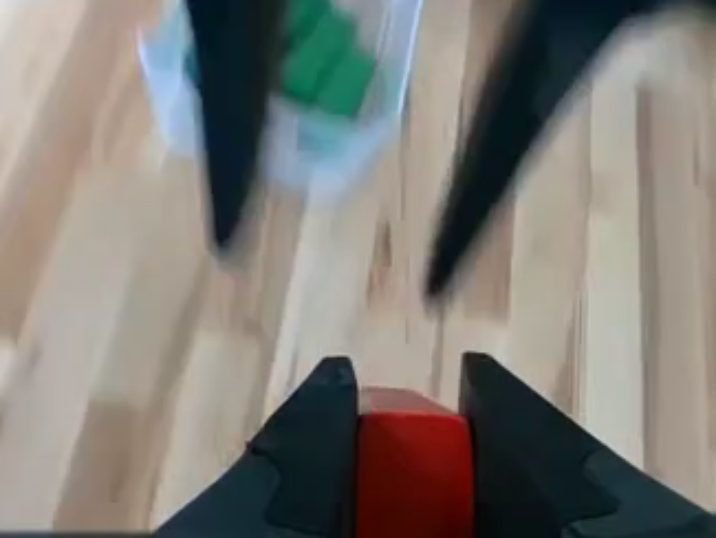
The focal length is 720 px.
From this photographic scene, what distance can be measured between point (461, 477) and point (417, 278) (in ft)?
1.116

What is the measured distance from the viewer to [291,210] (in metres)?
0.425

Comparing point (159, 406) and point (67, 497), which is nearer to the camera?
point (67, 497)

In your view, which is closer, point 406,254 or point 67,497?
point 67,497

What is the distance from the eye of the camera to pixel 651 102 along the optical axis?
1.727ft

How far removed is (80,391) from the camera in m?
0.357

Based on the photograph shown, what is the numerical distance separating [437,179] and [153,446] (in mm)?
235

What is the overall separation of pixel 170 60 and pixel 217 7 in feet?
1.106

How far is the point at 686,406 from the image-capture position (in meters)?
0.432

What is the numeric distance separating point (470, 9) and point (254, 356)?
306mm

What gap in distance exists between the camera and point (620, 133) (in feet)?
1.664

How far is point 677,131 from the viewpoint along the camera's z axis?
0.520 meters

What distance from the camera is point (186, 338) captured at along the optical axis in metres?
0.380

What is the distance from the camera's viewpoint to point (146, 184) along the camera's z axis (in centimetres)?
41.0

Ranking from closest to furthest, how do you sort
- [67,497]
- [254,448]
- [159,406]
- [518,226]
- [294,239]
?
[254,448], [67,497], [159,406], [294,239], [518,226]

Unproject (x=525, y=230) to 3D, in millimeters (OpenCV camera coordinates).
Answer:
(106, -24, 457)

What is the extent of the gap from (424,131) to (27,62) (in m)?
0.249

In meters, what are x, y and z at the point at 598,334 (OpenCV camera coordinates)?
(0.146, 0.040, 0.439)

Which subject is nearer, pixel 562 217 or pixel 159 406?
pixel 159 406

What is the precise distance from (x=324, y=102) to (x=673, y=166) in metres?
0.252

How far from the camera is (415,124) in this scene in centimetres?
47.0

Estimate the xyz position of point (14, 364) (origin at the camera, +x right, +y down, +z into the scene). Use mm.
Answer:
(-174, 49, 355)

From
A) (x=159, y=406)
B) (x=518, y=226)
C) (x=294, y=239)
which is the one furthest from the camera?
(x=518, y=226)
